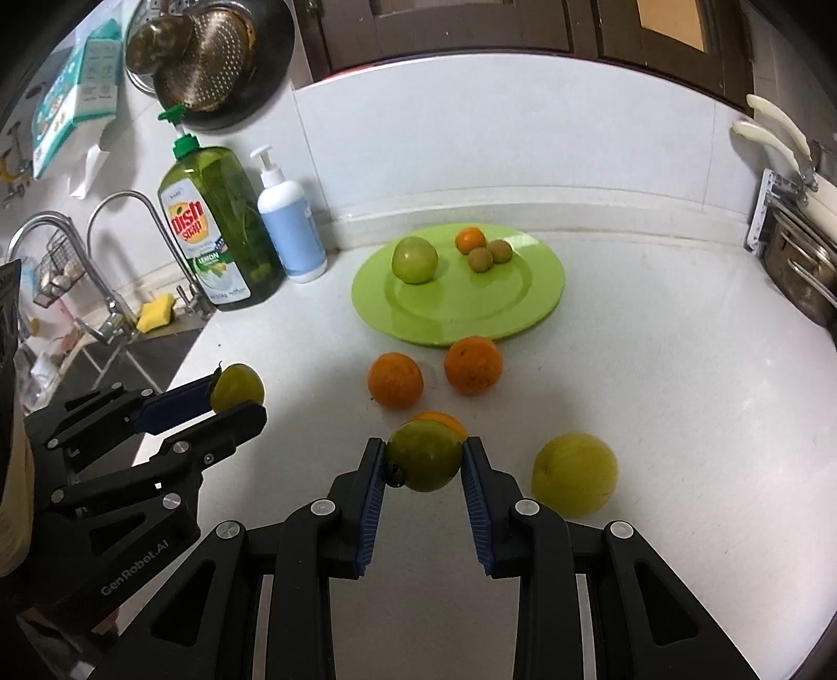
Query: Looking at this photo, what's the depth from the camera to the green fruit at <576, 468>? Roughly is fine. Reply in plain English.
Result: The range from the camera to the green fruit at <576, 468> is 15 centimeters.
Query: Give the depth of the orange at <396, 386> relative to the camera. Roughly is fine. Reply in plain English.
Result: Seen from the camera, the orange at <396, 386> lies at a depth of 22 centimeters.
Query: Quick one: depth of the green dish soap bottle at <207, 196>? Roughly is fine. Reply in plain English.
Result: From where the picture was taken, the green dish soap bottle at <207, 196> is about 27 centimeters away.
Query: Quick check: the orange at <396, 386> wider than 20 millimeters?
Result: yep
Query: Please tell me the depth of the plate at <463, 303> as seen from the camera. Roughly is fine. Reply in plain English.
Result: From where the picture was taken, the plate at <463, 303> is about 31 centimeters away.
